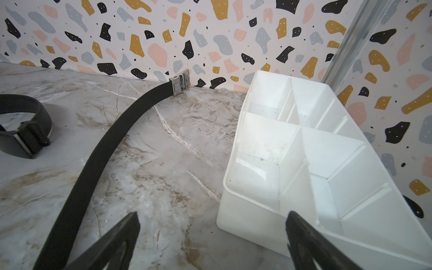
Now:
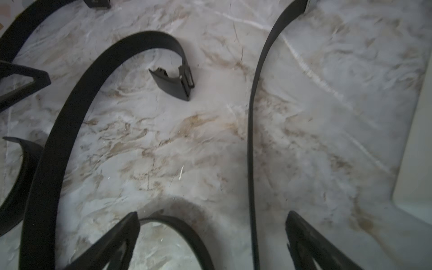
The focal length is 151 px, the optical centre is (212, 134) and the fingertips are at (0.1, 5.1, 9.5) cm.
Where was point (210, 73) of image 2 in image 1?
[76, 132]
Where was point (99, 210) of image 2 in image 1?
out of view
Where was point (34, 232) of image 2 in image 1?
out of view
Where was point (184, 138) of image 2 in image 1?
[0, 201]
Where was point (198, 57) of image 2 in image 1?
[69, 119]
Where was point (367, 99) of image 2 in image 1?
[207, 146]
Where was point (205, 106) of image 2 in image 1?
[54, 162]
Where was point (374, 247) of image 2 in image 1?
out of view
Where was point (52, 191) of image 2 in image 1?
out of view
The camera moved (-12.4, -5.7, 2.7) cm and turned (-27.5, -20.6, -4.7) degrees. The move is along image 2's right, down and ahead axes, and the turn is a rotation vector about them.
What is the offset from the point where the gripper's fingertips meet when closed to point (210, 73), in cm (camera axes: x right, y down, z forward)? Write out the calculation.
Match in image 1: (76, 132)
Lens distortion: small
With the camera's turn undone = (76, 132) rotated by (27.5, 20.6, 4.7) degrees = (146, 53)
Parallax in x = 146 - 210 = -64 px
Pixels from centre = 146 - 212 = -66 px
Depth = (focal length × move right - pixels from centre × move ahead) / parallax = (151 × (-12.4) - (-66) × 2.7) / (-64) = (-1872.4 - (-178.2)) / (-64) = -1694.2 / (-64) = 26.5 cm
Right of the camera ≈ -0.3 cm
Down from the camera ≈ -9.9 cm
From the fingertips = (right, down, depth) - fingertips = (-0.3, -9.9, 26.5) - (0.1, 5.1, 9.5) = (-0.4, -15.0, 17.0) cm
Is that point where the fingertips would close? no
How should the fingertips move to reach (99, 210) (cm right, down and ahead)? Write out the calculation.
Match in image 1: out of view, so can't triangulate
Depth ≈ 20.9 cm
Right of the camera ≈ -15.7 cm
Down from the camera ≈ 9.9 cm
From the fingertips = (right, down, depth) - fingertips = (-15.7, 9.9, 20.9) - (0.1, 5.1, 9.5) = (-15.8, 4.8, 11.4) cm
Is that point where the fingertips would close? no
